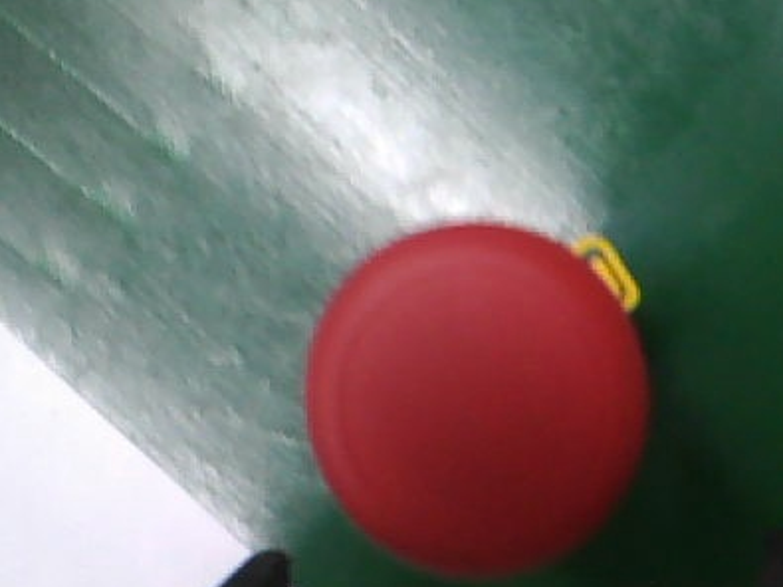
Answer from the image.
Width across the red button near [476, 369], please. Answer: About 0.044 m
